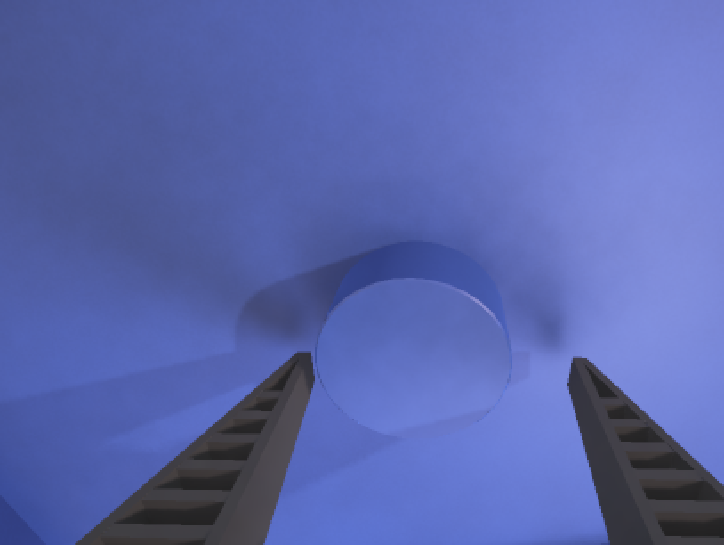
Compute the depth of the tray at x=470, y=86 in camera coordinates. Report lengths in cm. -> about 10.0 cm
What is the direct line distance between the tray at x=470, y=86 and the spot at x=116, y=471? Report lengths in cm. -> about 16.1 cm
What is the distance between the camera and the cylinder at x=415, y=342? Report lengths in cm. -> about 10.6 cm
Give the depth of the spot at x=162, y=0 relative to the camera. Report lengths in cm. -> about 10.4 cm
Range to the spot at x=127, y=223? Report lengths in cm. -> about 12.9 cm
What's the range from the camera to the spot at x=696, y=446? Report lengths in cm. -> about 13.0 cm
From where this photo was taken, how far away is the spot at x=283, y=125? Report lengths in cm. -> about 11.1 cm
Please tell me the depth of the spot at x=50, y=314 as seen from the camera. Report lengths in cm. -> about 14.6 cm
